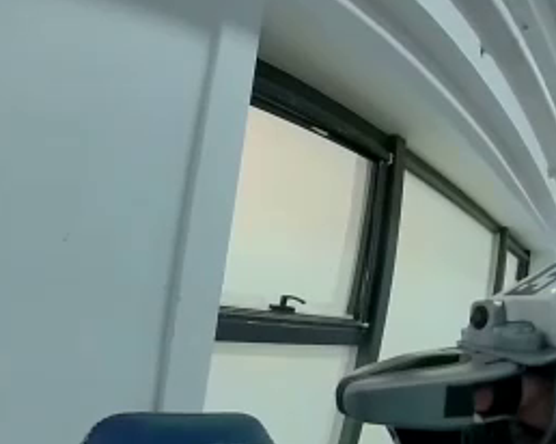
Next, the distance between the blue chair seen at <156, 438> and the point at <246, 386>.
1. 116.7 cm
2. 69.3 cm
2
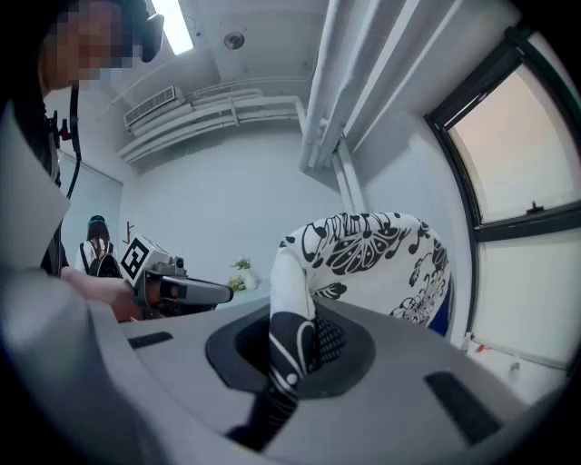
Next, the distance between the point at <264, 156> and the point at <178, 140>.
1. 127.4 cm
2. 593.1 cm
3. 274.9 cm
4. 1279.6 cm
1
